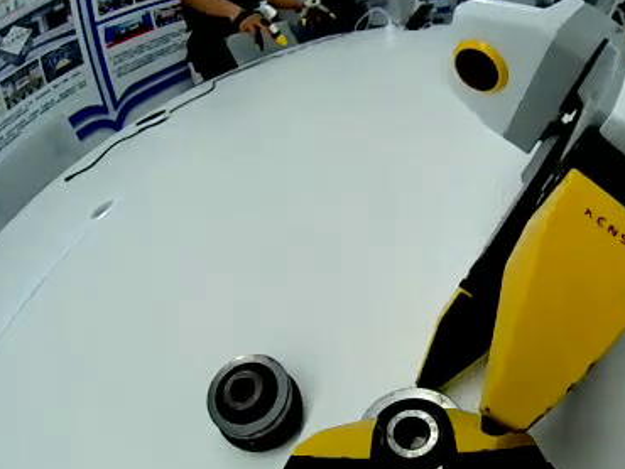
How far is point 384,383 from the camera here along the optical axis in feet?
0.49

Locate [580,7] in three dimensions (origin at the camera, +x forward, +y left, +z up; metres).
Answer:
(0.095, -0.102, 0.100)

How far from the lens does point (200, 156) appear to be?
1.552ft

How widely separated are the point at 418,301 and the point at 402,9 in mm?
2433

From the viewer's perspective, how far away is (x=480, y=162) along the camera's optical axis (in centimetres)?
27.9

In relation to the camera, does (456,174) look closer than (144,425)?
No

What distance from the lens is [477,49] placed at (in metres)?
0.13

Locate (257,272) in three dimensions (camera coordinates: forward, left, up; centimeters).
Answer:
(23.8, 3.7, -2.5)

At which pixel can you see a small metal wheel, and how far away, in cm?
[413, 437], 11.3 cm

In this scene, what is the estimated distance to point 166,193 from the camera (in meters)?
0.40

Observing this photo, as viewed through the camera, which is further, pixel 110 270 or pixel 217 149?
pixel 217 149

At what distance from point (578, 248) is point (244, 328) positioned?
7.18 inches

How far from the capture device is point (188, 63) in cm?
234.6

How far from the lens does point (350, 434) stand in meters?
0.09

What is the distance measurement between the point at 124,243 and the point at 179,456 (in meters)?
0.25

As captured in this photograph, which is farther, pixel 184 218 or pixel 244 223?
pixel 184 218

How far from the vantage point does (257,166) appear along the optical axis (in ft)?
1.26

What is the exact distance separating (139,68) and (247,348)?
2.48 m
